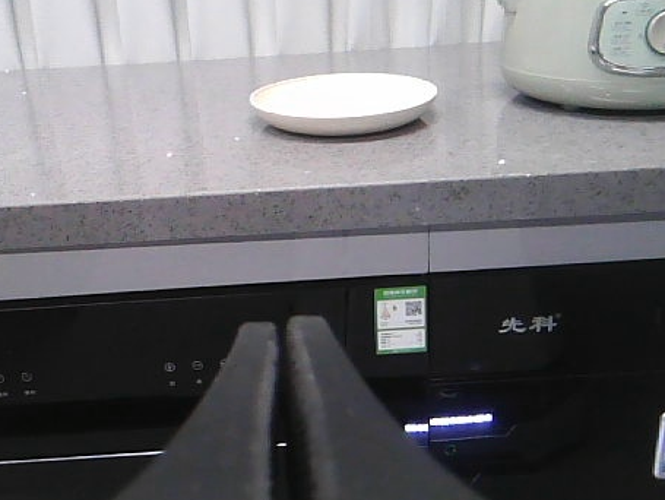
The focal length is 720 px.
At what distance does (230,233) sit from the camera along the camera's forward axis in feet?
1.948

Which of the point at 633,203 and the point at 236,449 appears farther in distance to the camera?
the point at 633,203

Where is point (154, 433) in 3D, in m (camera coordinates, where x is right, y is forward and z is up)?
(-0.163, 0.669, -0.167)

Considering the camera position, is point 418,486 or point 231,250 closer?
point 418,486

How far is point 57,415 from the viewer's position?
2.171 ft

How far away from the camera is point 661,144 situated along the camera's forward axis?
64.6 cm

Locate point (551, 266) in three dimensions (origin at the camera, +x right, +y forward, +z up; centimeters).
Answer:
(18.5, 63.8, -1.3)

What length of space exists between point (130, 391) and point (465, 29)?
0.810m

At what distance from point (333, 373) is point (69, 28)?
1169mm

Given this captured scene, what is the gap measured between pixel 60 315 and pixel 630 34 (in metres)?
0.563

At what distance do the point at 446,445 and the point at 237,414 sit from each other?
0.653 metres

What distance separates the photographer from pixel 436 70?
97.9 cm

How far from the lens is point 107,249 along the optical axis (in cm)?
59.5

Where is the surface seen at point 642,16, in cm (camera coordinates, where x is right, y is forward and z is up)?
(27.5, 65.8, 20.8)

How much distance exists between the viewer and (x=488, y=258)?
630 mm

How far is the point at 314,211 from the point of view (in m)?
0.590

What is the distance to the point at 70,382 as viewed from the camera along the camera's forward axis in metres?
0.647

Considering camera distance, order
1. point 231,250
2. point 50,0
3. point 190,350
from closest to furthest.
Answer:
point 231,250 → point 190,350 → point 50,0

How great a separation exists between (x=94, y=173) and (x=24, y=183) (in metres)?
0.060

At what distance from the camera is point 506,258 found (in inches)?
24.85

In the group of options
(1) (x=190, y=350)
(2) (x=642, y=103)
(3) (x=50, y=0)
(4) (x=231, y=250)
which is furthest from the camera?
(3) (x=50, y=0)

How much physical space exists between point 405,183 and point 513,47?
27.0cm

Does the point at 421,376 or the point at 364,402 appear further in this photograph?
the point at 421,376
